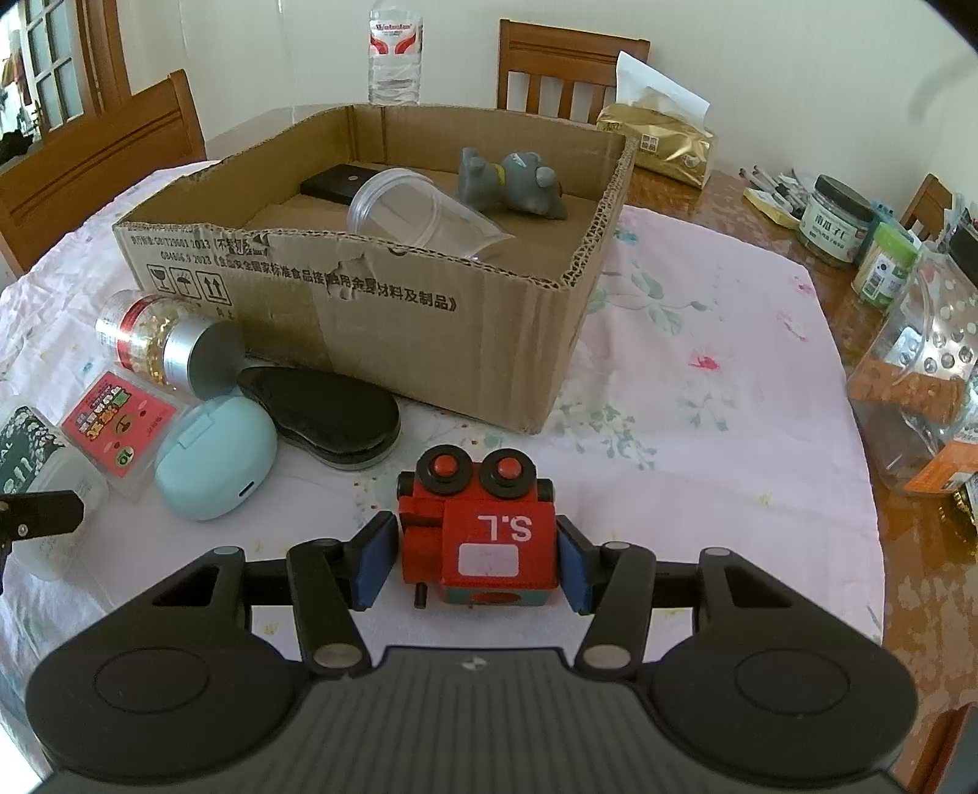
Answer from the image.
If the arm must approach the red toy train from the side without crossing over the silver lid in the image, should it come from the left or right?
Right
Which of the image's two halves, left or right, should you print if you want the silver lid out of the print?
Right
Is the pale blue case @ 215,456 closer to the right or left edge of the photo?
Left
